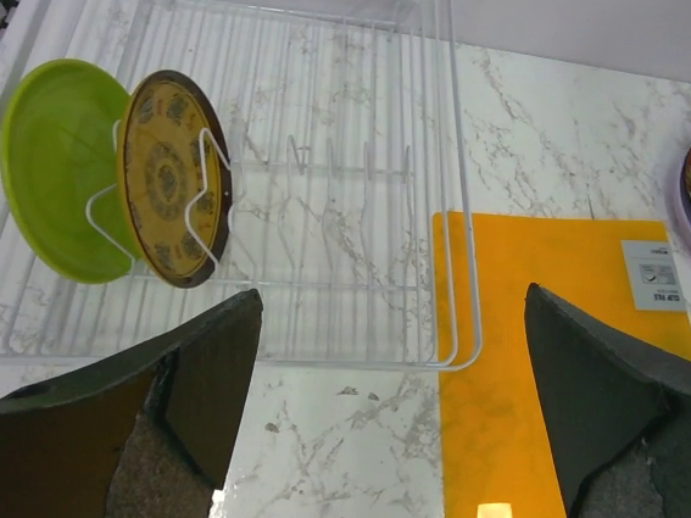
Figure out the distance from the fingertips to the lime green plate at (66, 106).
Answer:
0.287 meters.
How much more forward travel do the fingers need to be level with the yellow patterned plate at (159, 149)?
Answer:
0.176 meters.
Which way, and how far, should the hand shift sideways to be centered on the yellow patterned plate at (159, 149)?
Answer:
0.162 meters left.
